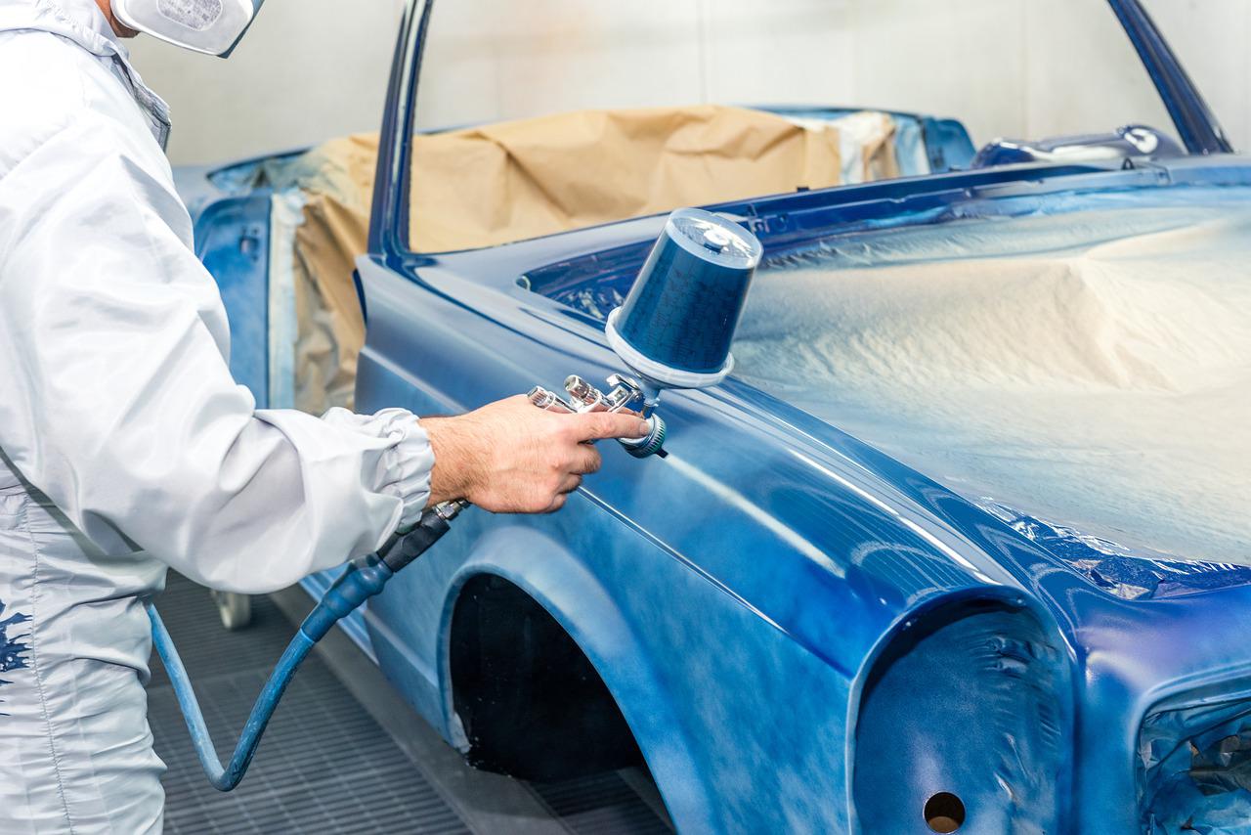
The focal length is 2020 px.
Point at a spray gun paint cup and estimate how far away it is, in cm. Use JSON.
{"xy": [687, 302], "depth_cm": 179.1}
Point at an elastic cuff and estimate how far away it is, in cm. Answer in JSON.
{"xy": [399, 457], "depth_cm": 181.5}
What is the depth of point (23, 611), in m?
1.900
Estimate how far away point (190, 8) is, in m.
1.942
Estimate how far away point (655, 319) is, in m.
1.819
